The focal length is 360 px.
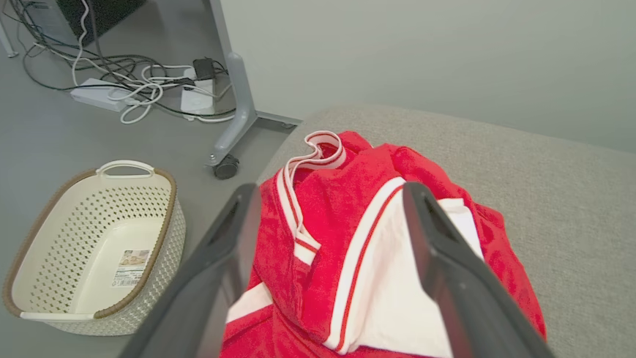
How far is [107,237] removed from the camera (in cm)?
75.3

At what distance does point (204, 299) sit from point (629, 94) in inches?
28.97

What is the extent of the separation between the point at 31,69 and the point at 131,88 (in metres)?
0.420

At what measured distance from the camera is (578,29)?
1.667 feet

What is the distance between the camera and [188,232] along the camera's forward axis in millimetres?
767

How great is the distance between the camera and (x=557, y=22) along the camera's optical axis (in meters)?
0.511

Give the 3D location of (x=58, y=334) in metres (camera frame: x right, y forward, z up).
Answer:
(-0.438, 0.654, -0.262)

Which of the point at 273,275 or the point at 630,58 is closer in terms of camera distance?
the point at 273,275

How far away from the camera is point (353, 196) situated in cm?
28.4

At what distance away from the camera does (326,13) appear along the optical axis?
0.644 meters

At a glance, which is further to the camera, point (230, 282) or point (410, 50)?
point (410, 50)

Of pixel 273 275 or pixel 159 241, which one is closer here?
pixel 273 275

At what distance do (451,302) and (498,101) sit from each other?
67.7 cm

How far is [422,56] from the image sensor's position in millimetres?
638

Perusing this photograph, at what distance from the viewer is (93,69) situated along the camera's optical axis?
1194mm

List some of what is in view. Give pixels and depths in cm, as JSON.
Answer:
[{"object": "cream perforated basket", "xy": [91, 252], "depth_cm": 73.0}]

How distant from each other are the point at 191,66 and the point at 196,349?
1.226 metres

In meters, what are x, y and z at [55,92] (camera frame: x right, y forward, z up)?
(-0.799, 1.112, 0.262)
